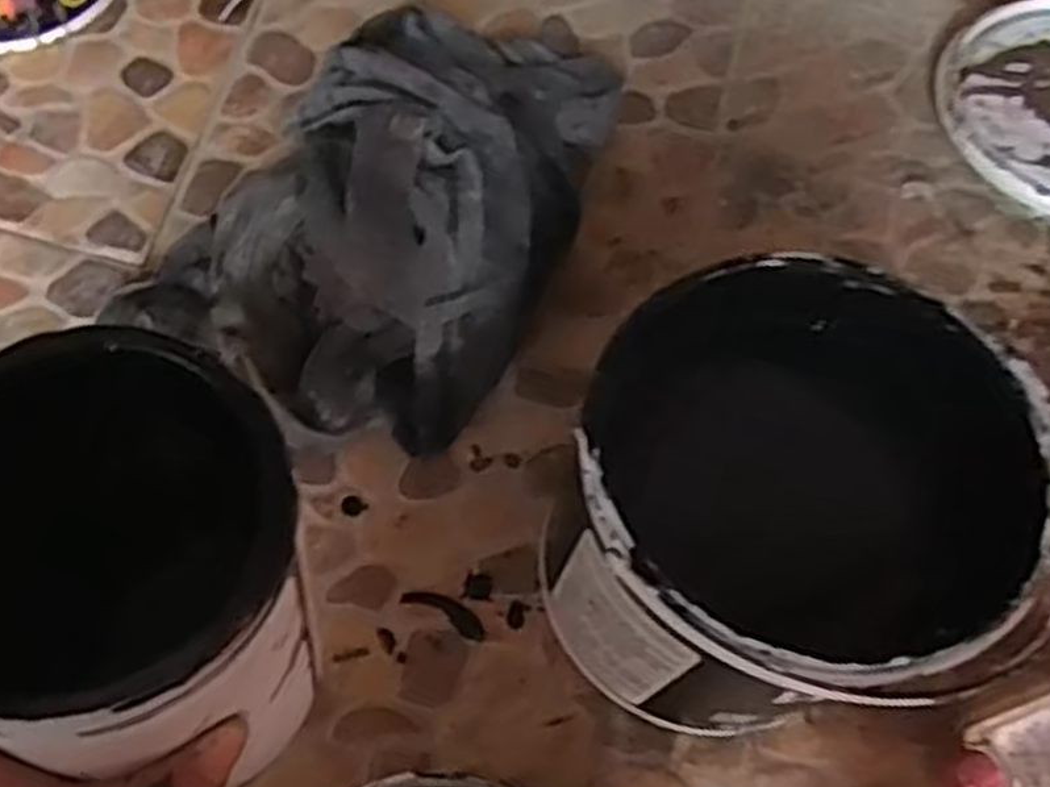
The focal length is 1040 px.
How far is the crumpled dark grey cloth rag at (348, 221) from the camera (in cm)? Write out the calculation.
Edges: (556, 38), (294, 446)
True size ~ 28.9 cm
Size in pixels = sqrt((556 - 294)**2 + (446 - 38)**2) = 485 px
Distance from the camera = focal length * true size / size in pixels = 1040 * 28.9 / 485 = 62.0 cm
